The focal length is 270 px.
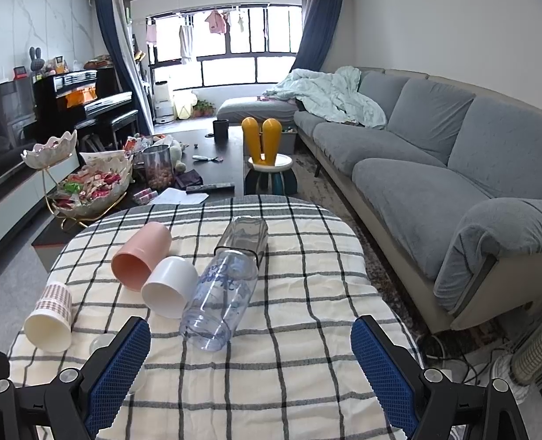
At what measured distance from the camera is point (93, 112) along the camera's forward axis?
1924 mm

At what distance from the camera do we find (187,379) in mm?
253

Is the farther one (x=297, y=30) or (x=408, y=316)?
(x=297, y=30)

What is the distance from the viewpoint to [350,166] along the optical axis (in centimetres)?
124.4

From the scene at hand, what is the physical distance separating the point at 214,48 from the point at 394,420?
16.106ft

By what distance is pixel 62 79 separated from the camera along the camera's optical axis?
167.5 centimetres

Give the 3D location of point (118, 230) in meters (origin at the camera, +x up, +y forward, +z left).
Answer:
(-0.016, 0.504, 0.319)

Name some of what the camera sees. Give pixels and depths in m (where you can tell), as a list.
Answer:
- grey sofa [443, 171]: 1.092 m
- clear cup [222, 290]
- frosted cup [101, 344]

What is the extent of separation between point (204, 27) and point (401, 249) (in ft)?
14.468

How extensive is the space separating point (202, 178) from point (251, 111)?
5.559 feet

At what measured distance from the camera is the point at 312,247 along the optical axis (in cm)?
45.9

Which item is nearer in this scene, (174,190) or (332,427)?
(332,427)

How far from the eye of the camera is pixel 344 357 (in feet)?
0.924

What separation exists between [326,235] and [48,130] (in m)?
2.612

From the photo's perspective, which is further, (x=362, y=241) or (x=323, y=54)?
(x=323, y=54)

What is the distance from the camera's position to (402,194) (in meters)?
0.855

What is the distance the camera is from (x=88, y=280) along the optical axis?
0.374 m

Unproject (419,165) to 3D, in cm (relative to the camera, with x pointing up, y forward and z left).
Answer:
(27.0, 112.4, -70.2)
